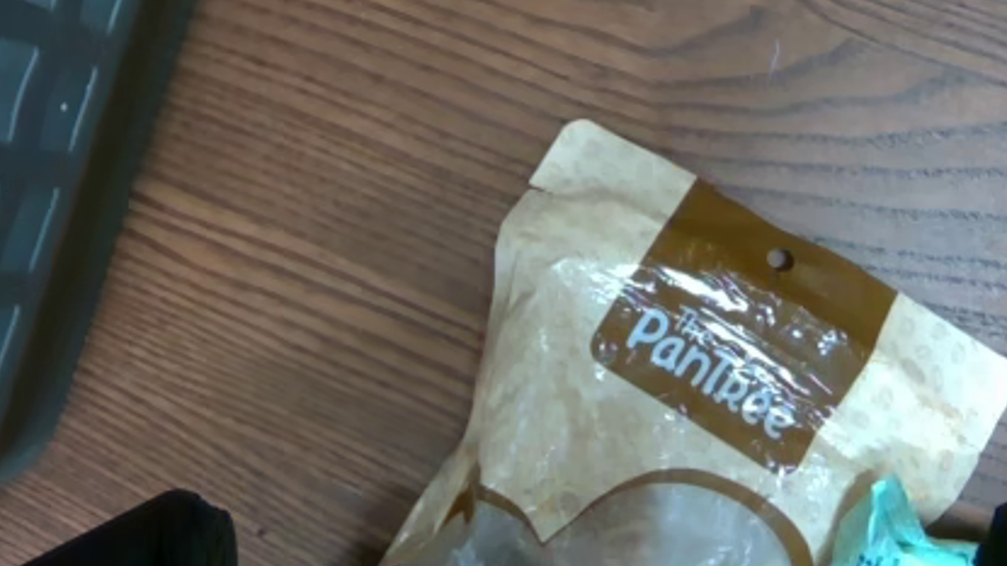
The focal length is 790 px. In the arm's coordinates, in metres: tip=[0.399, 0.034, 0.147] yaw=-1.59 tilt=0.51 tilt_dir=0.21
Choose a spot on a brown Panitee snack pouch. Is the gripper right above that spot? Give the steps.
Brown Panitee snack pouch: at (721, 380)
Going straight down, the gripper lands at: (652, 398)
Gap right in the image ~ 0.019 m
Gap up in the image ~ 0.005 m
Image right, in the arm's axes = (cos(yaw), sin(yaw)) = (cos(-1.59), sin(-1.59)) = (-0.019, -1.000)
Image up, in the arm's axes = (-sin(yaw), cos(yaw)) = (1.000, -0.019)
Move = gap right * image right + gap up * image up = 0.019 * (-0.019, -1.000) + 0.005 * (1.000, -0.019) = (0.005, -0.019) m
New position = tip + move = (0.399, 0.034) + (0.005, -0.019) = (0.404, 0.015) m
Distance to move = sqrt(0.005**2 + (-0.019)**2) = 0.01965 m
Lined up (within 0.02 m)? 0.01965 < 0.02, so yes
